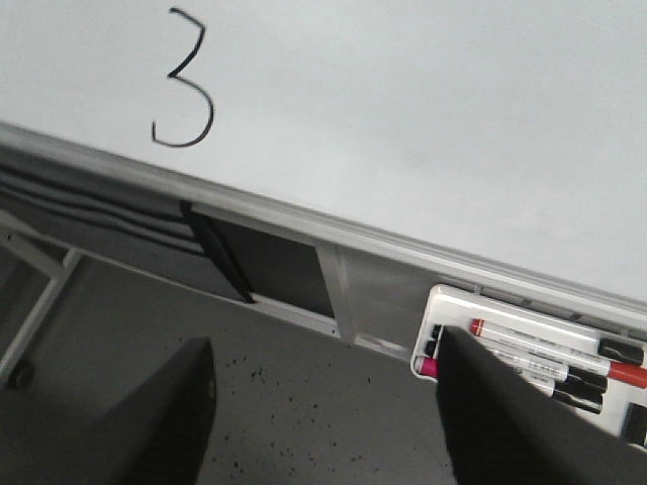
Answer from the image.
Question: Report the horizontal and vertical correction that brings the gripper in line with the whiteboard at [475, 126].
Answer: 81 millimetres to the right; 30 millimetres up.

Question: Are my finger tips less than 200 millimetres off from the marker at [632, 374]?
Answer: No.

Question: If the end effector travels 100 millimetres straight along where it's pointed, does it stop short of the whiteboard?
Answer: Yes.

